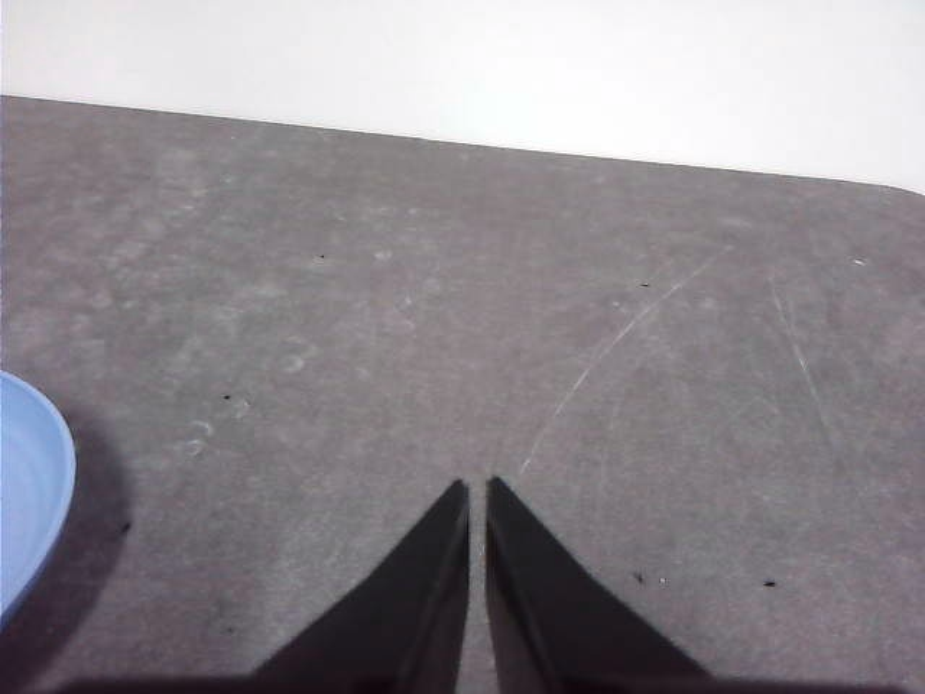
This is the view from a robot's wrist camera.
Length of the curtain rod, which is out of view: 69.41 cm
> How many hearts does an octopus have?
Three
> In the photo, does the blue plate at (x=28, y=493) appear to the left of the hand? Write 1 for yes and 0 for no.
1
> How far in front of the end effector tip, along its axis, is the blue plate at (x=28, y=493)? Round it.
Around 11cm
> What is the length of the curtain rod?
The curtain rod is 69.41 cm long.
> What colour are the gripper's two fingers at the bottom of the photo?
Black or dark grey
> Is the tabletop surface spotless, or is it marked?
The surface is marked with scratches and small dark spots.
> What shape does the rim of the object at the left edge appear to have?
Rounded, like part of a circle
